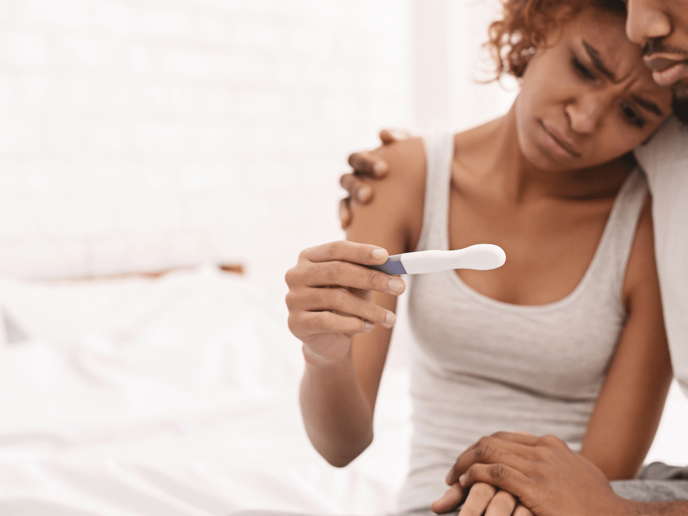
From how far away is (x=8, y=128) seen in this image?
2043mm

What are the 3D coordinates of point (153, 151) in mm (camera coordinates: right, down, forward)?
(-508, -286, 2301)

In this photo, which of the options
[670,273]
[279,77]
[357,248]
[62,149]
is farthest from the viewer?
[279,77]

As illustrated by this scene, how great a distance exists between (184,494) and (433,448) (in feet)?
1.34

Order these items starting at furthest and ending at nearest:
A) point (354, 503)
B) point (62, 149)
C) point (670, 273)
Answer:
point (62, 149) > point (354, 503) > point (670, 273)

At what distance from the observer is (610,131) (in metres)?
0.96

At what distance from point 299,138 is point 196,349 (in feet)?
3.43

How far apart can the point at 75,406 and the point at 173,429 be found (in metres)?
0.18

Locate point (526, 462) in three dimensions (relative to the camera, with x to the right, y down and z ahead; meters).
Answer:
(0.16, 0.18, 0.75)

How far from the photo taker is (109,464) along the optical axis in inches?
50.8

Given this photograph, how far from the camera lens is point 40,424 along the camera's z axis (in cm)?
144

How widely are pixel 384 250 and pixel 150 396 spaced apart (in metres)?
1.01

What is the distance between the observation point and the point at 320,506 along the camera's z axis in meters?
1.28

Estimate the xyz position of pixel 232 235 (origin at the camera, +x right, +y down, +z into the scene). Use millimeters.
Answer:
(-321, -66, 2470)

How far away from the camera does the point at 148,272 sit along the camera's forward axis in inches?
90.1

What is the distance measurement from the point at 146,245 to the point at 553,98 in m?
1.54

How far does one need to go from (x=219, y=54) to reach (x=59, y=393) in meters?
1.20

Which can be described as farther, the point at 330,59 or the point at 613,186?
the point at 330,59

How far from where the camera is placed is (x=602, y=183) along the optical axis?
3.51ft

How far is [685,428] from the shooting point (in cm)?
161

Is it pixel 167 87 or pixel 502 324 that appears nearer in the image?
pixel 502 324

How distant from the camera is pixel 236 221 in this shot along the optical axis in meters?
2.48

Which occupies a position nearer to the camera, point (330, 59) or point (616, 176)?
point (616, 176)
